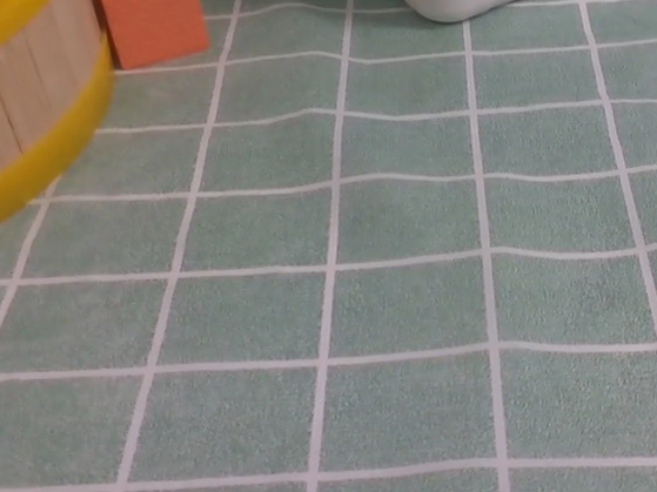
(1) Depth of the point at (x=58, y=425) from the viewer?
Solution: 28.9 centimetres
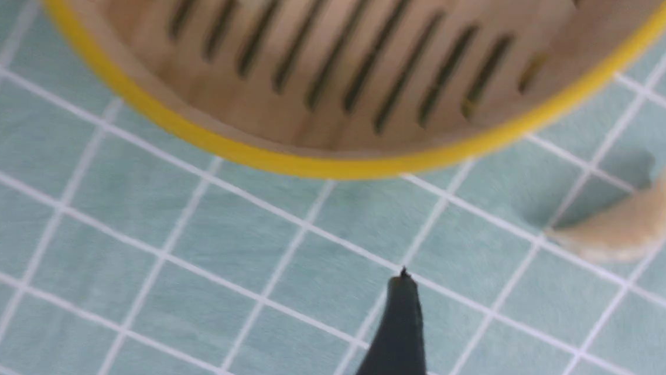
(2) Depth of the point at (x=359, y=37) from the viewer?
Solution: 18.6 centimetres
